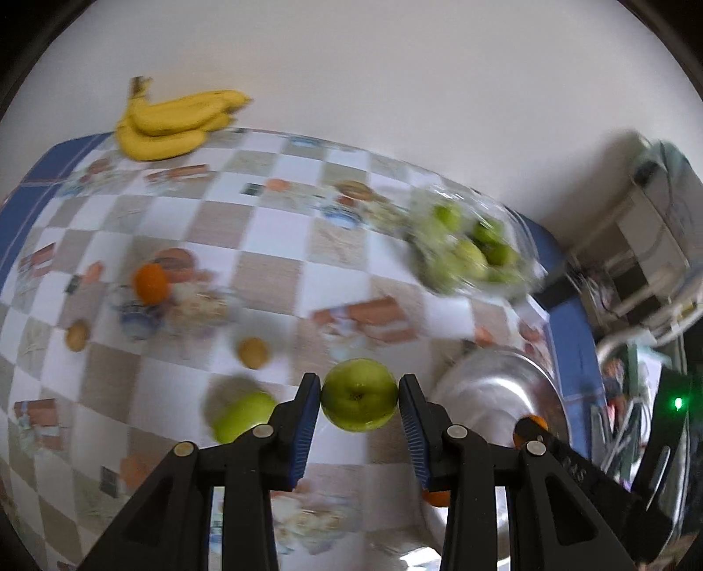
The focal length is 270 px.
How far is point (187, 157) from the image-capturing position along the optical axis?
0.932 feet

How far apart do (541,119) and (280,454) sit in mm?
553

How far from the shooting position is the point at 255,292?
231 millimetres

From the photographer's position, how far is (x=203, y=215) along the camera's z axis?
24.8 cm

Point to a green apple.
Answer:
[359,394]

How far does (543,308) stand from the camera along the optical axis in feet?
1.015

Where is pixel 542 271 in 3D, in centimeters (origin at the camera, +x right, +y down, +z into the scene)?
(27.5, -5.5, 32.7)

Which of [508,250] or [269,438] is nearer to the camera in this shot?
[269,438]

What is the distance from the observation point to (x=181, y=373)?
180 mm

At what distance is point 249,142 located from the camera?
0.327m

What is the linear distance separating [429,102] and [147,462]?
547mm

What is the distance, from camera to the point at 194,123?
25.6cm

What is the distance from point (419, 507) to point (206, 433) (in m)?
0.170

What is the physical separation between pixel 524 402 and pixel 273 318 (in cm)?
29.4

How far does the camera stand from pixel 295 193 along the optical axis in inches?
11.76

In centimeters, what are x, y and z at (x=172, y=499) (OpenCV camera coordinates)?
(-4.5, 4.7, 4.2)

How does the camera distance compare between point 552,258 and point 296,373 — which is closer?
point 296,373

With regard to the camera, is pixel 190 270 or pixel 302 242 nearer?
pixel 190 270

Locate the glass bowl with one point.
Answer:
(466, 246)
